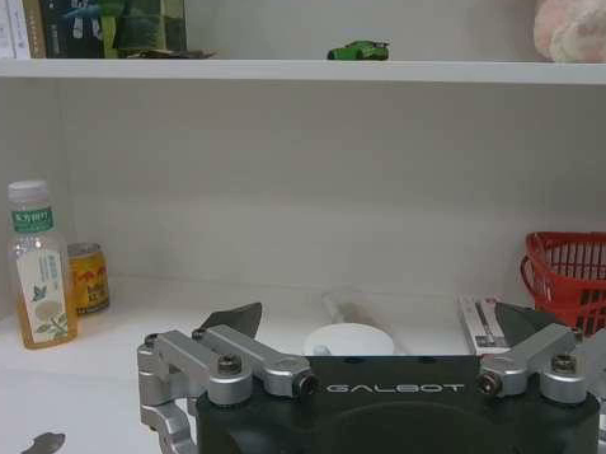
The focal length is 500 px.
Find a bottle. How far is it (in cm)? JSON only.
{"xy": [37, 248], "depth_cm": 58.9}
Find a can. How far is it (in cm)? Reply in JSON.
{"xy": [90, 282], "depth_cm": 68.3}
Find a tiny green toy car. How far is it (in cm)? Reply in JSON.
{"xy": [361, 50], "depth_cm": 56.3}
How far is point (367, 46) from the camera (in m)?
0.57
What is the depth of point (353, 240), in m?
0.76
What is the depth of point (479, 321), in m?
0.65
